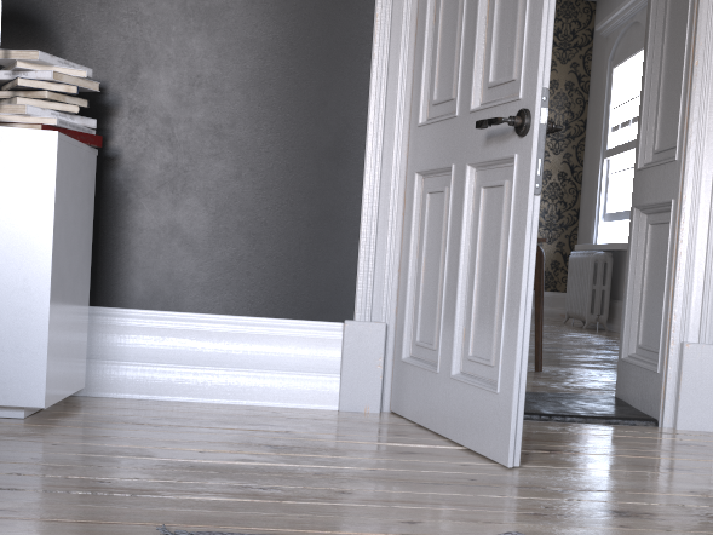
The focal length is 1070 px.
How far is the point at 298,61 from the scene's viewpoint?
13.2 feet

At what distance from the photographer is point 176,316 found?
400 centimetres

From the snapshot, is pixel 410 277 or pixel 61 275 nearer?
pixel 61 275

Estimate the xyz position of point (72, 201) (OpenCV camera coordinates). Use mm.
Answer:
(-909, -208, 3566)

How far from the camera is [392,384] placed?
4.02m

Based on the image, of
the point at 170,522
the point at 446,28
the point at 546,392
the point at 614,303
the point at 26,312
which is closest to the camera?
the point at 170,522

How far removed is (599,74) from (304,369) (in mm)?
9576

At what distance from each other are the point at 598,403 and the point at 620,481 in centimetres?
155

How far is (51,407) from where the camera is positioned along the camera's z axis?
367 cm

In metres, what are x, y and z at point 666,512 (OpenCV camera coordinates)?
(0.76, 0.60, 2.57)

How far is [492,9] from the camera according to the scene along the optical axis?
340cm

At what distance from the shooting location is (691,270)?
4.05 meters

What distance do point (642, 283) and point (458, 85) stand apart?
1.55 m

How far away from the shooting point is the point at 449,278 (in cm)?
353

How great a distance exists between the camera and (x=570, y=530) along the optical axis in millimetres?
2328

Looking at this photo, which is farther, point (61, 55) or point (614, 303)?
point (614, 303)

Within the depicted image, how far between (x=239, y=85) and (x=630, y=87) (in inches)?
322

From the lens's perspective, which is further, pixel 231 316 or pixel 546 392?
pixel 546 392

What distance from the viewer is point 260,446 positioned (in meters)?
3.16

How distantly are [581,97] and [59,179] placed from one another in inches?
416

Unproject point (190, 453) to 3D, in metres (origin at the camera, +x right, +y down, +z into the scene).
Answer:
(-0.46, 0.52, 3.00)

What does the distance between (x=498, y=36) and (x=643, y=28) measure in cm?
828

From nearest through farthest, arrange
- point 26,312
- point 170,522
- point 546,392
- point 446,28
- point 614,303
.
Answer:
1. point 170,522
2. point 26,312
3. point 446,28
4. point 546,392
5. point 614,303
